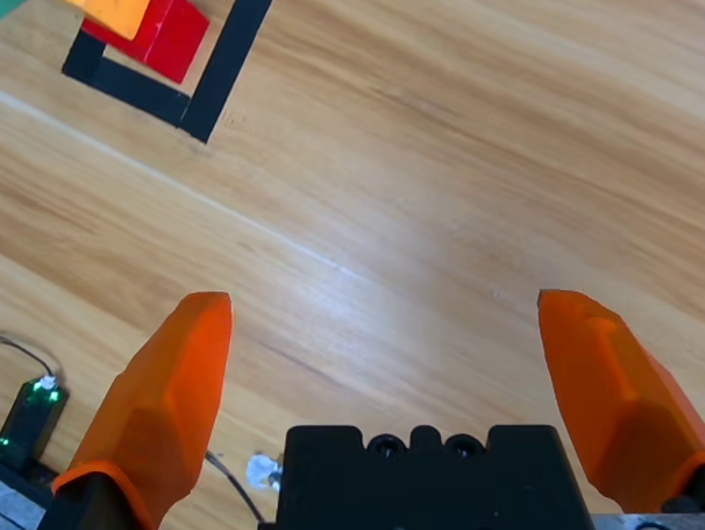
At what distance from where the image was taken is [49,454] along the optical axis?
0.342 meters

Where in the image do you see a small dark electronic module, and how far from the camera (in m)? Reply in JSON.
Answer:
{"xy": [23, 421], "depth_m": 0.329}

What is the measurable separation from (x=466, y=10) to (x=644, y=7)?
91 millimetres

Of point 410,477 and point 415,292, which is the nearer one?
point 410,477

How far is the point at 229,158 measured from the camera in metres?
0.313

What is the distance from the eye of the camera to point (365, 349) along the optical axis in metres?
0.307

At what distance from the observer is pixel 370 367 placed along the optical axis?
0.307m

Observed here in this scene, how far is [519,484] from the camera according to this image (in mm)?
72

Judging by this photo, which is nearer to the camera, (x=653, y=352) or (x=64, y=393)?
(x=653, y=352)

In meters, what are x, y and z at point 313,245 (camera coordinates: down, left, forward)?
(-0.011, 0.022, 0.308)

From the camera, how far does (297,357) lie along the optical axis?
31.3 centimetres

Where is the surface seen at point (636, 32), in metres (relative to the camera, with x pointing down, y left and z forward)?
(-0.121, -0.148, 0.275)

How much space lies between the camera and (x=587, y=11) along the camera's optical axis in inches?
10.96

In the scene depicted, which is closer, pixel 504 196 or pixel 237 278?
pixel 504 196

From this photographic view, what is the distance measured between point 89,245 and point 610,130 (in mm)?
308

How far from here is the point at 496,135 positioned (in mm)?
289

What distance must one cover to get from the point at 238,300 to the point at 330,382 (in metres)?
0.072

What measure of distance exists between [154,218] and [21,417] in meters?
0.150
